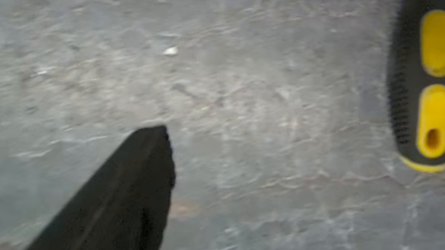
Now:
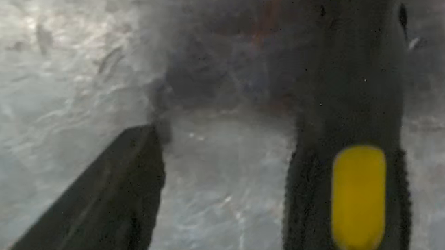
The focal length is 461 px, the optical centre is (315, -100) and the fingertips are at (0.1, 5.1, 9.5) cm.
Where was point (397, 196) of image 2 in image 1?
out of view
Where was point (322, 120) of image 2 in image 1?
out of view
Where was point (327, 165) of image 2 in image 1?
[417, 23]
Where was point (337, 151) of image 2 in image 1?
[423, 13]
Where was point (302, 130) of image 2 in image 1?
[400, 14]
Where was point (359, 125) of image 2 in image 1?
out of view
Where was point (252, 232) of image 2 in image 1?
[363, 102]
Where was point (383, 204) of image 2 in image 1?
out of view
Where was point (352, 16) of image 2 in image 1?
out of view
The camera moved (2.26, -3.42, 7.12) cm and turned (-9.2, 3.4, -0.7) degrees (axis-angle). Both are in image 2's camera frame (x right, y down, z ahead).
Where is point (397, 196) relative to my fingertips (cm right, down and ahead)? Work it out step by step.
In image 1: out of view, so can't triangulate
Estimated depth ≈ 9.0 cm
Right of the camera ≈ 1.6 cm
Down from the camera ≈ 5.4 cm
Offset = (right, down, depth) - fingertips = (1.6, 5.4, 9.0) - (0.1, 5.1, 9.5) = (1.5, 0.3, -0.5) cm
If I closed now, would that point be between the fingertips? yes
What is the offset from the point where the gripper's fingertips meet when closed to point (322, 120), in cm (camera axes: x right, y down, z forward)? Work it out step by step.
In image 1: out of view, so can't triangulate
Estimated depth ≈ 8.8 cm
Right of the camera ≈ 0.1 cm
Down from the camera ≈ 3.9 cm
Offset = (right, down, depth) - fingertips = (0.1, 3.9, 8.8) - (0.1, 5.1, 9.5) = (0.0, -1.2, -0.7) cm
If I closed now, would that point be between the fingertips? maybe
